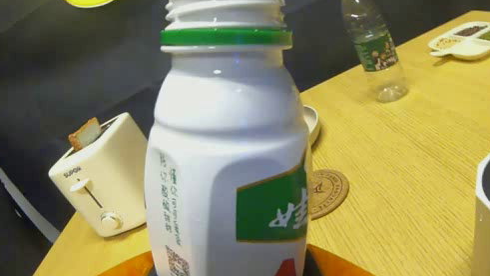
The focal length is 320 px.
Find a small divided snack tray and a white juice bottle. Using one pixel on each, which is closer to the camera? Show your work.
Small divided snack tray: pixel (473, 40), depth ~ 53.3 cm
White juice bottle: pixel (227, 179), depth ~ 8.2 cm
Comparison: 8.2 < 53.3
Closer: white juice bottle
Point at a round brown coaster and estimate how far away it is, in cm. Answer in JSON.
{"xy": [327, 194], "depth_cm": 34.3}
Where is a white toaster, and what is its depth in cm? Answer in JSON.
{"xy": [99, 184], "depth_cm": 42.9}
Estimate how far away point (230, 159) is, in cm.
8.2
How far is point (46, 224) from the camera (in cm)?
82.2
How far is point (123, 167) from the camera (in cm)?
46.8
